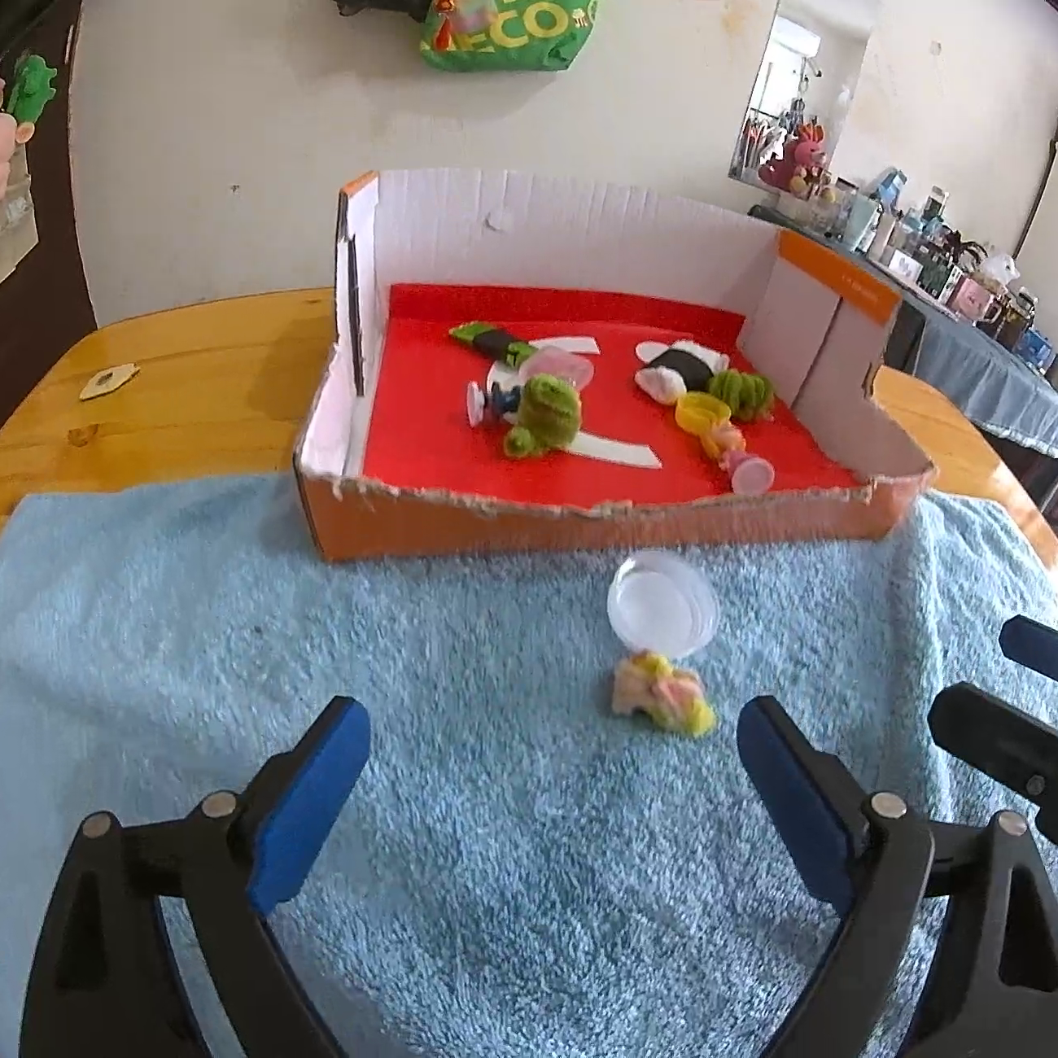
Q1. If the red-floored cardboard box located at column 820, row 317 stays put, which way does the green fuzzy toy located at column 549, row 417 go to reach it, right or left?
A1. right

Q2. Benchmarked against the small pink-yellow toy located at column 649, row 684, is the red-floored cardboard box located at column 820, row 317 farther or closer from the viewer's standpoint?
A2. farther

Q3. Imagine someone sliding the small pink-yellow toy located at column 649, row 684 over to the red-floored cardboard box located at column 820, row 317. Right or left, in the image?
A3. right

Q4. Does the green fuzzy toy located at column 549, row 417 measure more than 6 cm in width? Write 1 for yes and 0 for no.
A4. 0

Q5. Measured from the small pink-yellow toy located at column 649, row 684, is the red-floored cardboard box located at column 820, row 317 up or down in the camera frame?
A5. up

Q6. with the small pink-yellow toy located at column 649, row 684 as reference, is the green fuzzy toy located at column 549, row 417 up or down in the image
A6. up

